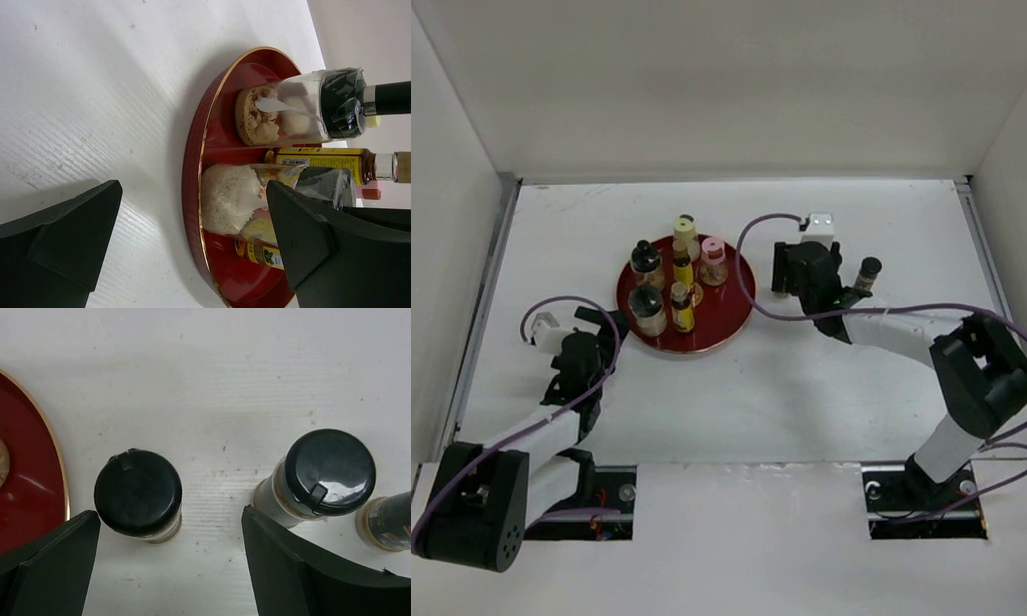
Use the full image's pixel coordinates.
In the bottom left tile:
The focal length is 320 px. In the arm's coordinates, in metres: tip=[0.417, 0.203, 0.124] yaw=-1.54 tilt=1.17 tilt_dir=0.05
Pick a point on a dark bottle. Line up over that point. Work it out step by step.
Dark bottle: pixel (407, 516)
Where the gripper would land: (169, 516)
Gap right in the image ~ 0.134 m
Gap up in the image ~ 0.003 m
Image right, in the arm's axes = (cos(yaw), sin(yaw)) = (cos(-1.54), sin(-1.54)) = (0.031, -1.000)
Image up, in the arm's axes = (-sin(yaw), cos(yaw)) = (1.000, 0.031)
Move = gap right * image right + gap up * image up = 0.134 * (0.031, -1.000) + 0.003 * (1.000, 0.031) = (0.007, -0.134) m
New position = tip + move = (0.417, 0.203) + (0.007, -0.134) = (0.424, 0.069) m
Distance to move = sqrt(0.007**2 + (-0.134)**2) = 0.134 m
Lined up before the move (within 0.02 m)? 0.134 >= 0.02, so no
